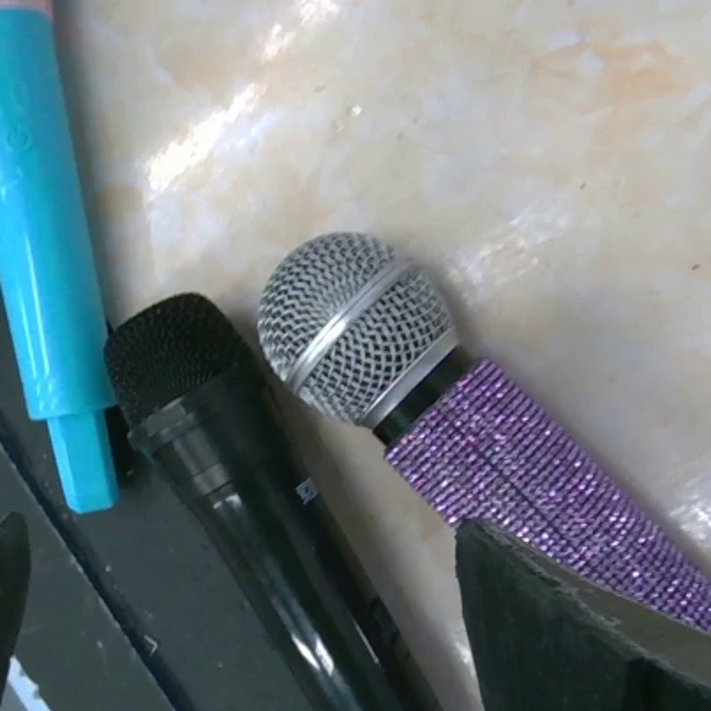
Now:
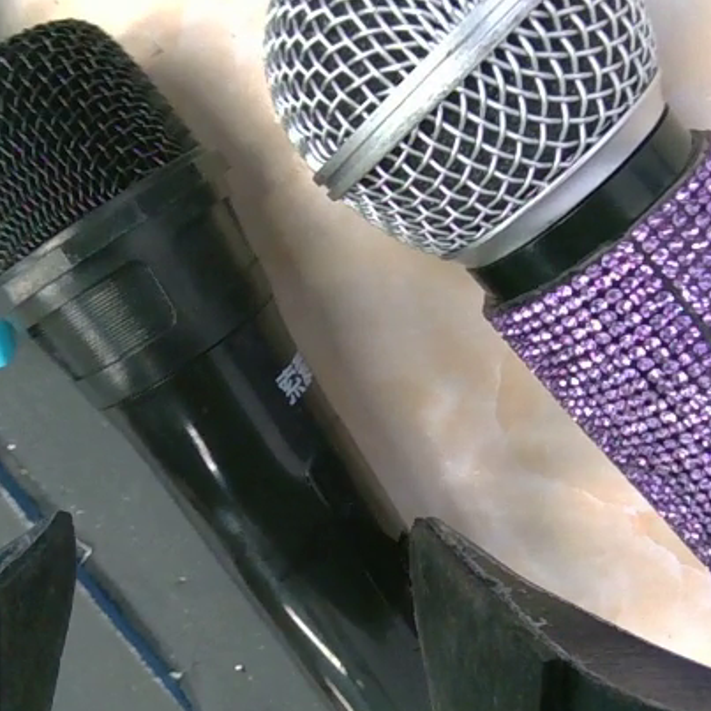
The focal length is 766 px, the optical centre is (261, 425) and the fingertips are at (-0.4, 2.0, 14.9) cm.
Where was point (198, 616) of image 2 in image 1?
[232, 696]
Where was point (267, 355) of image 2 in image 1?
[290, 474]
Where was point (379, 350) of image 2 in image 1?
[345, 491]
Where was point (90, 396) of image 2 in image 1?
[182, 496]
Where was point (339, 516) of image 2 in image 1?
[334, 578]
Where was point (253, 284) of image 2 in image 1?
[284, 434]
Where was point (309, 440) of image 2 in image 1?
[314, 528]
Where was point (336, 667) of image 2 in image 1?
[336, 686]
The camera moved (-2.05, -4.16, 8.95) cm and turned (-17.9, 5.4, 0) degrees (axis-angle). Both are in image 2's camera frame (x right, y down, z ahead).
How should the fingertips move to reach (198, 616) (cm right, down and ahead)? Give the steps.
Same point in image 1: (232, 696)
Lens distortion: small
Corrected for the turn = (232, 696) rotated by (17.9, -5.4, 0) degrees = (162, 447)
Parallax in y = 447 - 616 = -169 px
Pixels from centre = 447 - 425 = 22 px
Depth = (focal length × move down - pixels from centre × move ahead) / parallax = (766 × (-4.16) - 22 × 8.95) / (-169) = (-3186.56 - 196.9) / (-169) = -3383.46 / (-169) = 20.0 cm
Right of the camera = (x - centre x) × depth / focal length = (198 - 261) × 20.0 / 766 = -1.6 cm
Down from the camera = (y - centre y) × depth / focal length = (616 - 425) × 20.0 / 766 = 5.0 cm
Offset = (right, down, depth) - fingertips = (-1.6, 5.0, 20.0) - (-0.4, 2.0, 14.9) = (-1.2, 3.0, 5.1) cm
If I closed now, would that point be between the fingertips? no
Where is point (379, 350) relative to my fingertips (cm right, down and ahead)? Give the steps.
Same point in image 1: (345, 491)
Lens distortion: small
Corrected for the turn = (345, 491) rotated by (17.9, -5.4, 0) degrees = (273, 249)
Parallax in x = 273 - 379 = -106 px
Pixels from centre = 273 - 261 = 12 px
Depth = (focal length × move right - pixels from centre × move ahead) / parallax = (766 × (-2.05) - 12 × 8.95) / (-106) = (-1570.3 - 107.4) / (-106) = -1677.7 / (-106) = 15.8 cm
Right of the camera = (x - centre x) × depth / focal length = (379 - 261) × 15.8 / 766 = 2.4 cm
Down from the camera = (y - centre y) × depth / focal length = (350 - 425) × 15.8 / 766 = -1.5 cm
Offset = (right, down, depth) - fingertips = (2.4, -1.5, 15.8) - (-0.4, 2.0, 14.9) = (2.8, -3.5, 0.9) cm
If I closed now, would that point be between the fingertips? no
